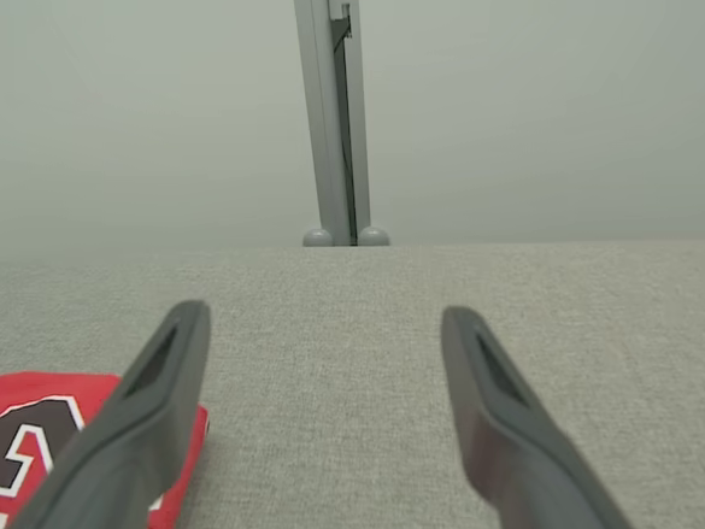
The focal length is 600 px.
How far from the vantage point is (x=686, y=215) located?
2.220ft

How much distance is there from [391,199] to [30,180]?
0.47 metres

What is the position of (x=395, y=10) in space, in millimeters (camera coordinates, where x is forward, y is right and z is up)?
(613, 44, 260)

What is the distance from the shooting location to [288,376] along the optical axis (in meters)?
0.30

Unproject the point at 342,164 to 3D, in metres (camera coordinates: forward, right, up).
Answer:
(0.708, -0.012, 0.119)

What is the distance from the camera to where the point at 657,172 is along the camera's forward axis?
658 mm

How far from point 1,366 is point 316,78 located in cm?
45.6

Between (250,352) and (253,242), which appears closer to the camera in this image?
(250,352)

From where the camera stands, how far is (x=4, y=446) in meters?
0.21

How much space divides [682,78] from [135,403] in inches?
26.65

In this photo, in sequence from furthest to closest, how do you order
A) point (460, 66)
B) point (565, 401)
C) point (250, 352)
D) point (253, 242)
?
point (253, 242) → point (460, 66) → point (250, 352) → point (565, 401)

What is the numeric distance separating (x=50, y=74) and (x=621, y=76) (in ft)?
2.09

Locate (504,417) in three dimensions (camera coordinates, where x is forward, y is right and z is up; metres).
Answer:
(0.082, 0.021, -0.021)

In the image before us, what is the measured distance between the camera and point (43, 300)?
0.39m

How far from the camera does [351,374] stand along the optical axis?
0.968 ft

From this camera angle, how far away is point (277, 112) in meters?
0.68

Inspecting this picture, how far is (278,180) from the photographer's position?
28.20 inches

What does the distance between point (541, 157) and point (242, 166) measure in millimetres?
347

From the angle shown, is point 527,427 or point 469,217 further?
point 469,217

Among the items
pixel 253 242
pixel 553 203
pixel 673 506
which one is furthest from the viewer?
pixel 253 242

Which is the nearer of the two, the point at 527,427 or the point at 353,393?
the point at 527,427

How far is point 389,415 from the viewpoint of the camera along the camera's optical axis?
26.7 centimetres

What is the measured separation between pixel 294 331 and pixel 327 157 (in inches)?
15.86
